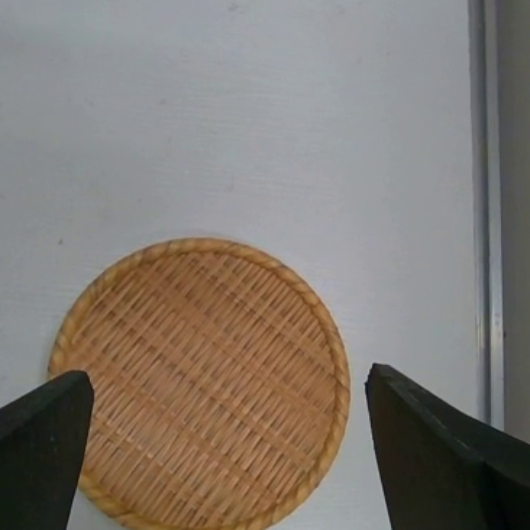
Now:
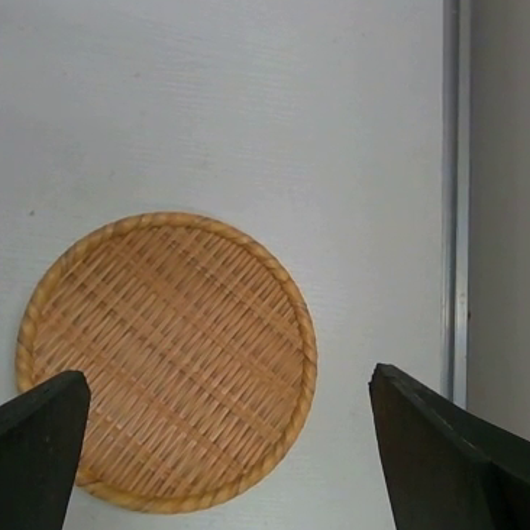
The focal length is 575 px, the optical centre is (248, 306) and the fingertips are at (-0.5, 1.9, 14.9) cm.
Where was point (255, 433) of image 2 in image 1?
[288, 461]
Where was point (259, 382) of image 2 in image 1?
[291, 408]
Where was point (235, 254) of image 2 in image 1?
[264, 278]
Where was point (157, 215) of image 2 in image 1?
[185, 241]
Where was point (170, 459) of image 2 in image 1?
[202, 489]
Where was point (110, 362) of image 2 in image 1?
[140, 390]
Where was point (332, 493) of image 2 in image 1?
[368, 521]
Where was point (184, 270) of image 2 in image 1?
[213, 295]
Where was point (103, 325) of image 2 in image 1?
[133, 352]
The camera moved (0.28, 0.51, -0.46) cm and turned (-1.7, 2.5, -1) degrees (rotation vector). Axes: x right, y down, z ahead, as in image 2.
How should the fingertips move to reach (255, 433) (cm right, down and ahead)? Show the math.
Same point in image 1: (288, 461)
Lens distortion: small
With the camera's turn undone = (288, 461) rotated by (1.7, -2.5, 1) degrees = (260, 443)
Parallax in y = 443 - 433 = 10 px
Pixels from centre = 443 - 306 = 137 px
Depth = (focal length * move down - pixels from centre * move ahead) / parallax = (575 * 0.51 - 137 * (-0.46)) / 10 = (293.25 - (-63.02)) / 10 = 356.27 / 10 = 35.6 cm
Right of the camera = (x - centre x) * depth / focal length = (255 - 248) * 35.6 / 575 = 0.4 cm
Down from the camera = (y - centre y) * depth / focal length = (433 - 306) * 35.6 / 575 = 7.9 cm
From the fingertips = (right, down, depth) - fingertips = (0.4, 7.9, 35.6) - (-0.5, 1.9, 14.9) = (0.9, 6.0, 20.7) cm
If I closed now, would that point be between the fingertips? no
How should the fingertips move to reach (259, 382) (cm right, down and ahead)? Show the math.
Same point in image 1: (291, 408)
Lens distortion: small
With the camera's turn undone = (291, 408) rotated by (1.7, -2.5, 1) degrees = (264, 391)
Parallax in y = 391 - 382 = 9 px, too small to triangulate
Depth by eye ≈ 35.7 cm
Right of the camera = (x - centre x) * depth / focal length = (259 - 248) * 35.7 / 575 = 0.7 cm
Down from the camera = (y - centre y) * depth / focal length = (382 - 306) * 35.7 / 575 = 4.7 cm
From the fingertips = (right, down, depth) - fingertips = (0.7, 4.7, 35.7) - (-0.5, 1.9, 14.9) = (1.2, 2.8, 20.8) cm
If I closed now, would that point be between the fingertips? no
